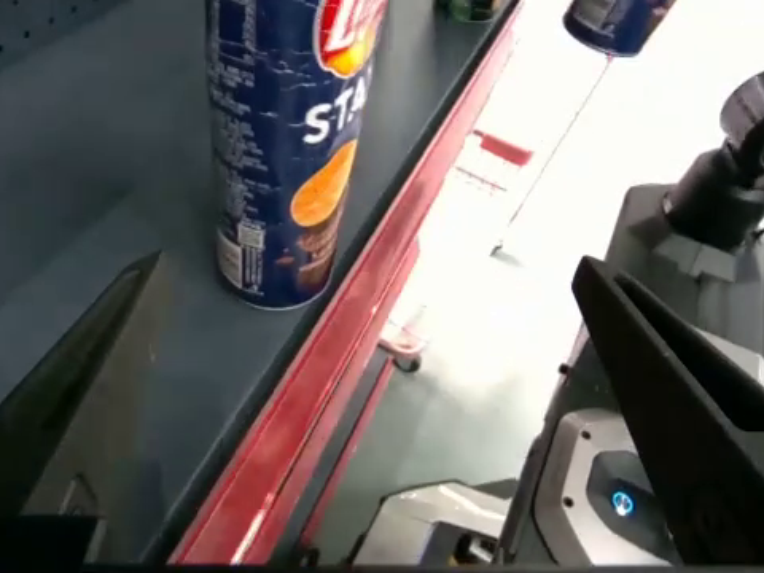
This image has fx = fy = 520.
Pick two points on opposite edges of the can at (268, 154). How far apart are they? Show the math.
True size ~ 6.1 cm
Edges: (214, 154), (355, 154)
Size in the image = 355 - 214 = 141 px
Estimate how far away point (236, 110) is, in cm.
19.6
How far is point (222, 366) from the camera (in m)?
0.269
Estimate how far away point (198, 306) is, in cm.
29.0
